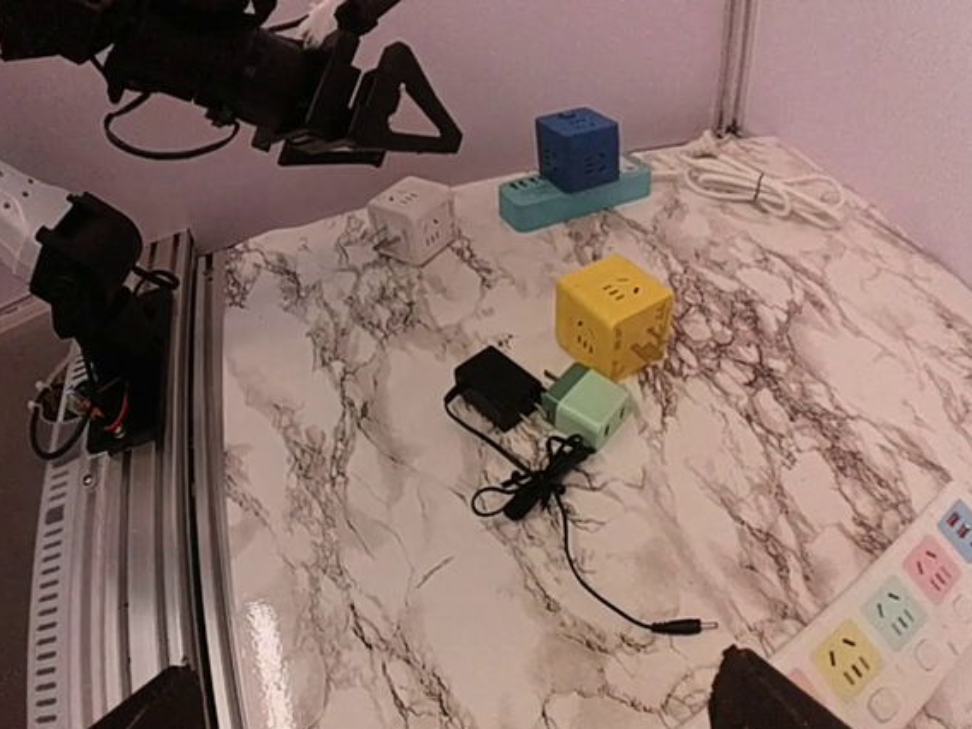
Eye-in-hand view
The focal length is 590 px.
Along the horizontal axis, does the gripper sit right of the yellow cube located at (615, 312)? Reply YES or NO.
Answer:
NO.
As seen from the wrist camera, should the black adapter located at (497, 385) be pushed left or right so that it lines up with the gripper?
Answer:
Left.
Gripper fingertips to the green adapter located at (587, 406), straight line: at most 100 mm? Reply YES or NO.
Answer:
NO.
